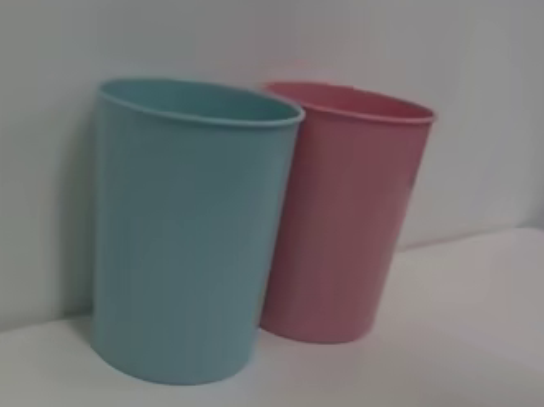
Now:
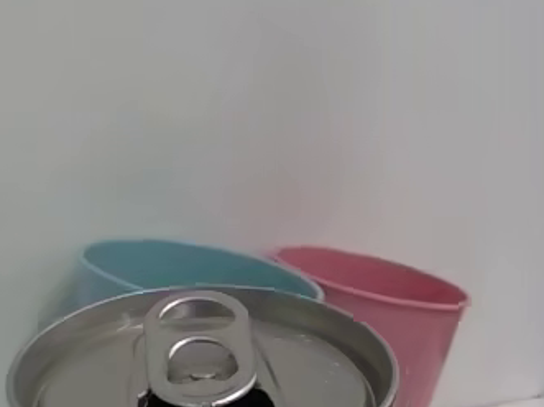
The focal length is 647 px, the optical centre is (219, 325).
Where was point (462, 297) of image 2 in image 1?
[430, 114]
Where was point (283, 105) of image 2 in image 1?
out of view
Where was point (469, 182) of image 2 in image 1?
[447, 12]
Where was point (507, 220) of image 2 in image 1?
[485, 49]
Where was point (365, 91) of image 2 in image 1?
out of view
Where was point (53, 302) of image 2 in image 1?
[74, 137]
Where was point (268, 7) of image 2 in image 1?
out of view
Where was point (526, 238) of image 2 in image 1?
[505, 67]
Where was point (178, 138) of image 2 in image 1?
out of view
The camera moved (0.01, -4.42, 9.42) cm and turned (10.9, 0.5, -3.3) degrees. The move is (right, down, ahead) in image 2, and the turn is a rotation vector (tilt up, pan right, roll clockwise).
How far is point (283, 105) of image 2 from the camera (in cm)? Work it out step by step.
Match in image 1: out of view, so can't triangulate
Depth by eye ≈ 52.2 cm
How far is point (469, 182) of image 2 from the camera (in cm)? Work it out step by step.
Match in image 1: (447, 12)
Lens distortion: small
Without the rotation = (447, 12) rotated by (-10.9, -0.5, 3.3) degrees = (439, 165)
Disparity in x = 439 − 469 = -30 px
Pixels from centre = 439 − 219 = 220 px
Depth = (focal length × move right − pixels from centre × move ahead) / disparity = (647 × 0.01 − 220 × 9.42) / (-30) = (6.47 − 2072.4) / (-30) = -2065.93 / (-30) = 68.9 cm
